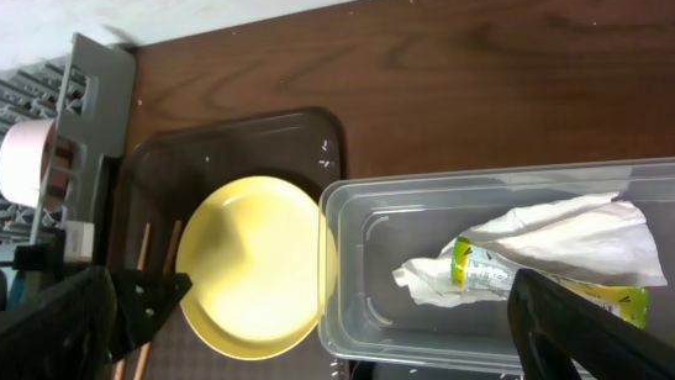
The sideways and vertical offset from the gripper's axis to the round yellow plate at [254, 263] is 5.7 centimeters left and 21.5 centimeters down.
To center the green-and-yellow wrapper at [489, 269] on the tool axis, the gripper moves 14.9 centimeters right and 14.9 centimeters down.
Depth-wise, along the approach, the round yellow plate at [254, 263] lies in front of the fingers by 27.5 centimeters.
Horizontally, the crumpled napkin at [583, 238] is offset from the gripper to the right.
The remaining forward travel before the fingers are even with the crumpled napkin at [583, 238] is 19.1 centimeters.
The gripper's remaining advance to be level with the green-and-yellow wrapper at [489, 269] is 18.8 centimeters.
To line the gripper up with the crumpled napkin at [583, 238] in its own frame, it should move 22.0 centimeters right and 12.1 centimeters down.
